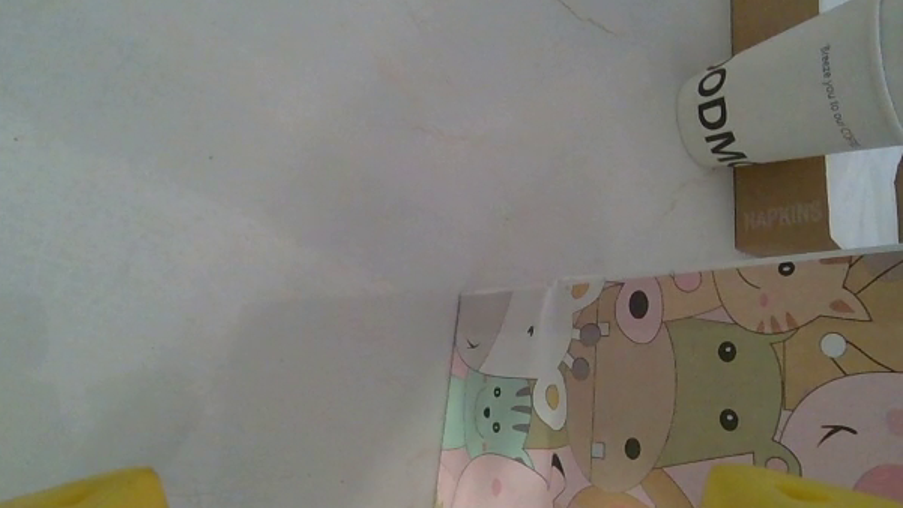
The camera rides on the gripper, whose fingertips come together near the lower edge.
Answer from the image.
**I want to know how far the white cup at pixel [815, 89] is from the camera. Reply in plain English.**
Seen from the camera, the white cup at pixel [815, 89] lies at a depth of 12.0 in.

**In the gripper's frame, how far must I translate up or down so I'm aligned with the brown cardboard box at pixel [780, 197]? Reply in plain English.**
The up/down move of the end effector in its own frame that lines it up with the brown cardboard box at pixel [780, 197] is 1.9 in down.

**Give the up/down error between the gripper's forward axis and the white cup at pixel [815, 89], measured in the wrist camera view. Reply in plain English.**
In the tool frame, the up-or-down offset from the tool line to the white cup at pixel [815, 89] is 1.1 in up.

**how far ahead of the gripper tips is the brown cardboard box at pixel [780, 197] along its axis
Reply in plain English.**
Only counting the approach direction, the brown cardboard box at pixel [780, 197] is forward of the fingertip plane by 11.8 in.

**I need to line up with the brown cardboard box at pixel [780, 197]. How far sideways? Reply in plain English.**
Relative to the jaws, the side-to-side position of the brown cardboard box at pixel [780, 197] is 9.1 in right.

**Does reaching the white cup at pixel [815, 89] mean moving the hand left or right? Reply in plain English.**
The lateral correction needed for the white cup at pixel [815, 89] is to the right.

